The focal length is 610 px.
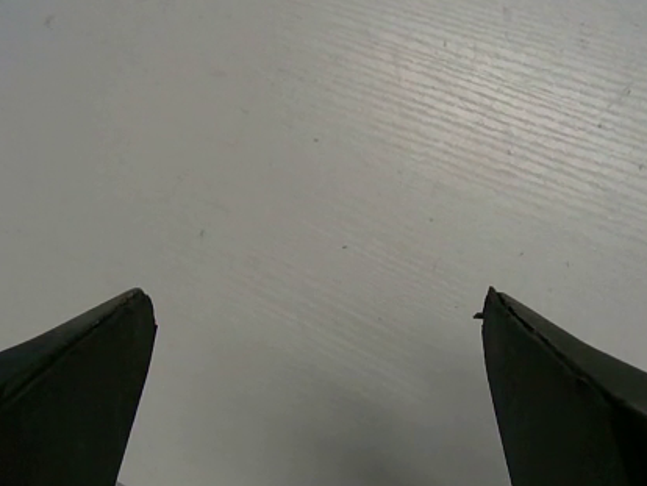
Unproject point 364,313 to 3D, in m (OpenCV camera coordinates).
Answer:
(0.019, 0.032, 0.276)

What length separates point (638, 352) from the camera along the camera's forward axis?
0.800ft

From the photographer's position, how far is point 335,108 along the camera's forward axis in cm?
28.1

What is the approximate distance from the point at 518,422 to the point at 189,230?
0.214 m

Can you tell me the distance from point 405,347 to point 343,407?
0.132 feet

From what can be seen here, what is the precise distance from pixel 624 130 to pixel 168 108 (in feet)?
0.690

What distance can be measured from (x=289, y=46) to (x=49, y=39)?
13.6 cm

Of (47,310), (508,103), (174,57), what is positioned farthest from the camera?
(47,310)

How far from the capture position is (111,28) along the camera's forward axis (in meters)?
0.315

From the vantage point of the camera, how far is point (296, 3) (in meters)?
0.287

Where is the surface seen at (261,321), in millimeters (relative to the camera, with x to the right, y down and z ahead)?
(-29, 37, 291)

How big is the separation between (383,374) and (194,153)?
139 mm

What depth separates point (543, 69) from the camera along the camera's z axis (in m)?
0.255

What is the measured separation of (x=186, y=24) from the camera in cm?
30.3

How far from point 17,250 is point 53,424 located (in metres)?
0.261

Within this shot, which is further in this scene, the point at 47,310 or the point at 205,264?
the point at 47,310

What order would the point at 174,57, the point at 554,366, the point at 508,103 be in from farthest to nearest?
1. the point at 174,57
2. the point at 508,103
3. the point at 554,366

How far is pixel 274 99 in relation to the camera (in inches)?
11.40

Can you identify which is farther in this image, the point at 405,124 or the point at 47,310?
the point at 47,310

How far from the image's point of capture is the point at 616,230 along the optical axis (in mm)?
246

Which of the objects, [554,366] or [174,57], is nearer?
[554,366]

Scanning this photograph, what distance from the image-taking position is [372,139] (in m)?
0.276

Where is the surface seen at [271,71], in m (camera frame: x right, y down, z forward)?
(-0.025, -0.081, 0.290)
